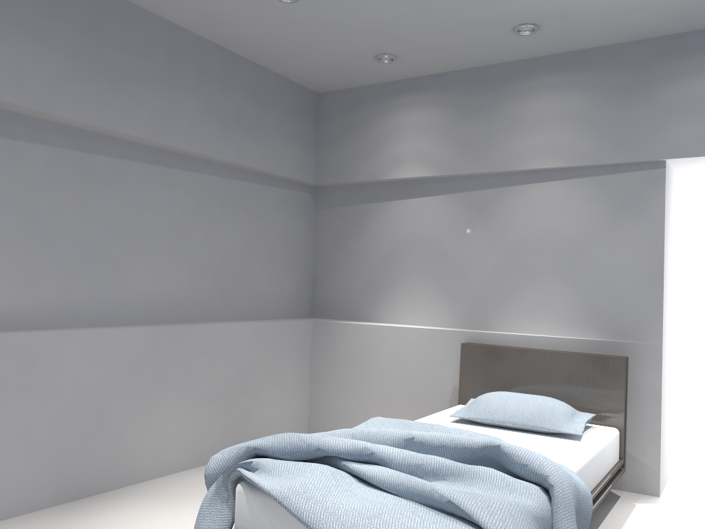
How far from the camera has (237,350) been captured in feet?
13.5

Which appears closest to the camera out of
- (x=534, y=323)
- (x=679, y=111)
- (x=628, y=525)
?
(x=628, y=525)

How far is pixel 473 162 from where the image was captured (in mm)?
4281

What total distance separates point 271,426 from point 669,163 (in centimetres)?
316

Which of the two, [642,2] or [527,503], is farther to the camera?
[642,2]

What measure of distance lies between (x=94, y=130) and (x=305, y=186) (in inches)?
75.9

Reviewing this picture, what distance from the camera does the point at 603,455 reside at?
10.3 ft

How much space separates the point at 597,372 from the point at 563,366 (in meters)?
0.20

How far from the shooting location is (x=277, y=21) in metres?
3.66

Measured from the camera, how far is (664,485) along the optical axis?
3752 mm

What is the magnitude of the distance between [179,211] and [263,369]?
1254 mm

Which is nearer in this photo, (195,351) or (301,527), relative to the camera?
(301,527)

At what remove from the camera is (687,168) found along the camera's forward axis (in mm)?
3878

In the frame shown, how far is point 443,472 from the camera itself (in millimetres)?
2282

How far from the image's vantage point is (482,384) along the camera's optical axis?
4000 mm

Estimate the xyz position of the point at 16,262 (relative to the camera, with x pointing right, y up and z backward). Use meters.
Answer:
(-1.70, 0.01, -3.08)

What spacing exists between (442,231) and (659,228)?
4.69ft

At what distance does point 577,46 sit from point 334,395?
116 inches

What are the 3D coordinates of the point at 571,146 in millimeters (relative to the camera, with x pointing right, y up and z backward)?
(1411, 760, -3928)

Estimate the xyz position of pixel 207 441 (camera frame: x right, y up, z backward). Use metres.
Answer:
(-0.93, -1.14, -3.93)

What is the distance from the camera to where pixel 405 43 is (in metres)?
3.93

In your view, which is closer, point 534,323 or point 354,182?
point 534,323

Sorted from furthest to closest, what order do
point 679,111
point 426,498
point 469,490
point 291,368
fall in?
point 291,368
point 679,111
point 469,490
point 426,498
